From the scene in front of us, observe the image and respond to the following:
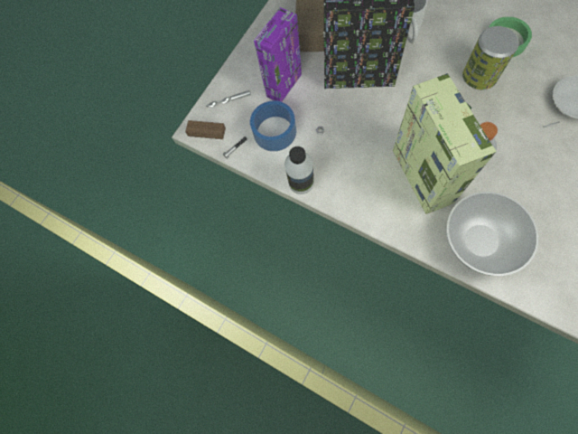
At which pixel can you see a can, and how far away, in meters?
(489, 57), 0.796 meters

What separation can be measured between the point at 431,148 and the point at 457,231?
19.6 centimetres

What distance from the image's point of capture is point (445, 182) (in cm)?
67.0

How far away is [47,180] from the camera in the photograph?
5.311 feet

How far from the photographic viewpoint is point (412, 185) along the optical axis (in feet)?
2.702

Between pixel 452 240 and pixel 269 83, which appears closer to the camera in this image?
pixel 452 240

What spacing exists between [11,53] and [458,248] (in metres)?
2.040

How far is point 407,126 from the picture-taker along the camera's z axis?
73.6 centimetres

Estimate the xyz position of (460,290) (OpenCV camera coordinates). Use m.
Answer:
(0.558, 0.240, 1.354)

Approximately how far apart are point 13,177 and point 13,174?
0.040ft

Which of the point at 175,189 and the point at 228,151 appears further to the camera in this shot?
the point at 175,189

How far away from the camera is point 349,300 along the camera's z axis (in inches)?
54.06

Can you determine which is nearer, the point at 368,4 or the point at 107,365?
the point at 368,4

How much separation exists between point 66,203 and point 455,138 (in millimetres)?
1457

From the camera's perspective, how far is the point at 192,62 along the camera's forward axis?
174.4 centimetres

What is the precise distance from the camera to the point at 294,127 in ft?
2.816

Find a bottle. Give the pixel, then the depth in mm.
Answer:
[299,170], 752 mm

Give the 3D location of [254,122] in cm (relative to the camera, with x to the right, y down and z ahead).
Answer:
(-7.2, -19.5, 85.8)

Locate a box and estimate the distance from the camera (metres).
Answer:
(279, 54), 0.797 metres

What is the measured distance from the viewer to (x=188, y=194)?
1.548 meters
